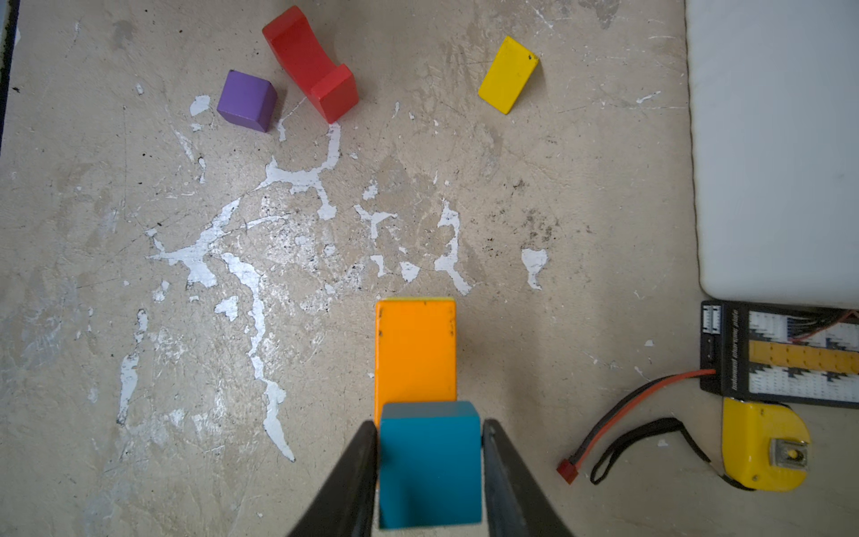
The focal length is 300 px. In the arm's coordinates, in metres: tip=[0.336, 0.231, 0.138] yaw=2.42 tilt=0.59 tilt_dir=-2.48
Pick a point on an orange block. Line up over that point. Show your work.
Orange block: at (415, 349)
Where the gripper would land: (425, 438)
Gap right in the image ≈ -0.003 m
Gap up in the image ≈ 0.024 m
Image right, in the arm's axes = (cos(yaw), sin(yaw)) = (cos(2.42), sin(2.42)) = (-0.751, 0.661)
Image up, in the arm's axes = (-sin(yaw), cos(yaw)) = (-0.661, -0.751)
Move = gap right * image right + gap up * image up = -0.003 * (-0.751, 0.661) + 0.024 * (-0.661, -0.751) = (-0.014, -0.020) m
New position = tip + move = (0.336, 0.231) + (-0.014, -0.020) = (0.322, 0.211) m
Distance to move = sqrt((-0.014)^2 + (-0.020)^2) = 0.024 m
Lined up before moving (within 0.02 m)? 0.024 >= 0.02, so no
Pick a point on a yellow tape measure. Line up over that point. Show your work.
Yellow tape measure: at (764, 446)
Where the gripper would land: (425, 438)
Gap right in the image ≈ 0.260 m
Gap up in the image ≈ -0.060 m
Image right, in the arm's axes = (cos(yaw), sin(yaw)) = (cos(2.42), sin(2.42)) = (-0.751, 0.661)
Image up, in the arm's axes = (-sin(yaw), cos(yaw)) = (-0.661, -0.751)
Move = gap right * image right + gap up * image up = 0.260 * (-0.751, 0.661) + (-0.060) * (-0.661, -0.751) = (-0.156, 0.217) m
New position = tip + move = (0.336, 0.231) + (-0.156, 0.217) = (0.180, 0.448) m
Distance to move = sqrt((-0.156)^2 + 0.217^2) = 0.267 m
Lined up before moving (within 0.02 m)? 0.267 >= 0.02, so no
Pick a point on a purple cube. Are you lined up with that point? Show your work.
Purple cube: at (245, 100)
Where the gripper would land: (425, 438)
Gap right in the image ≈ -0.112 m
Gap up in the image ≈ 0.172 m
Image right, in the arm's axes = (cos(yaw), sin(yaw)) = (cos(2.42), sin(2.42)) = (-0.751, 0.661)
Image up, in the arm's axes = (-sin(yaw), cos(yaw)) = (-0.661, -0.751)
Move = gap right * image right + gap up * image up = -0.112 * (-0.751, 0.661) + 0.172 * (-0.661, -0.751) = (-0.030, -0.203) m
New position = tip + move = (0.336, 0.231) + (-0.030, -0.203) = (0.306, 0.028) m
Distance to move = sqrt((-0.030)^2 + (-0.203)^2) = 0.205 m
Lined up (within 0.02 m)? 0.205 >= 0.02, so no
